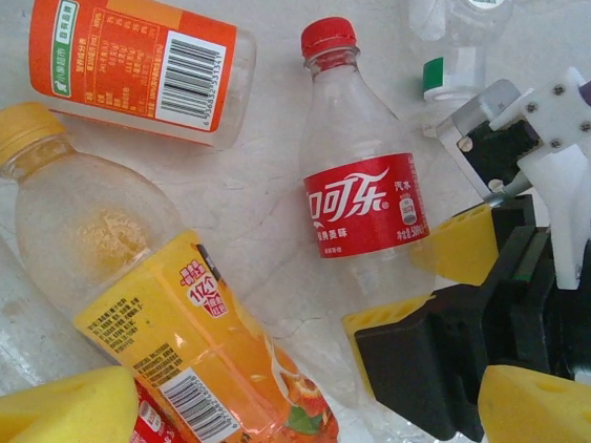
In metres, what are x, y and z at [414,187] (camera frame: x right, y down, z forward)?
(0.062, -0.018, 0.213)

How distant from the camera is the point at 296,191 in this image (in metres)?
0.25

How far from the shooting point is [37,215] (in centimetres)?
16.0

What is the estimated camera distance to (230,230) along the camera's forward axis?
235 mm

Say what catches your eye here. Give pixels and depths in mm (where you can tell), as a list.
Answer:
- yellow-capped orange-juice bottle (174, 315): 161 mm
- orange-label clear bottle (132, 58)

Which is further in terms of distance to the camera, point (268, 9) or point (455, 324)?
point (268, 9)

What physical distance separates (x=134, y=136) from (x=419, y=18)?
0.20 metres

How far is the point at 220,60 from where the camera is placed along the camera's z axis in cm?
17.7

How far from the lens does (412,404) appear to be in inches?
6.58

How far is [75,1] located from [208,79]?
5.6 centimetres

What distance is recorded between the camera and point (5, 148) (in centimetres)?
16.4

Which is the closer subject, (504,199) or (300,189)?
(504,199)

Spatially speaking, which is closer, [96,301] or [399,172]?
[96,301]

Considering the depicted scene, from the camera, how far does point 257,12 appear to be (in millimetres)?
255

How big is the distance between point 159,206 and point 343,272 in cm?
9.8

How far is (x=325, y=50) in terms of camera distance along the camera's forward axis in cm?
22.5

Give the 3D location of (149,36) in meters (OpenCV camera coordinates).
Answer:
(-0.059, -0.075, 0.169)

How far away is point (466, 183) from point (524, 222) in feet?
0.32
